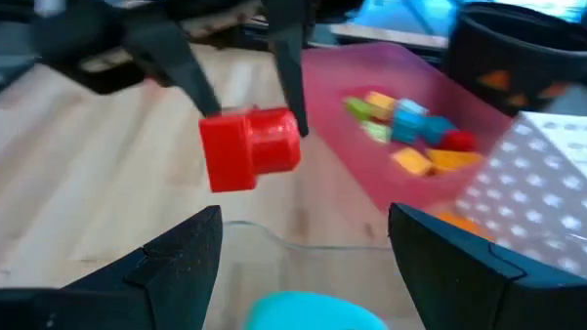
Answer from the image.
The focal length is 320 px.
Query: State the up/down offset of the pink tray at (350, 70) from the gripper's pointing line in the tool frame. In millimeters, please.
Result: Up: 24 mm.
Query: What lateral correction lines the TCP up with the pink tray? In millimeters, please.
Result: Right: 90 mm.
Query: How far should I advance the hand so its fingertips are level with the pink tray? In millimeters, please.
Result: 409 mm.
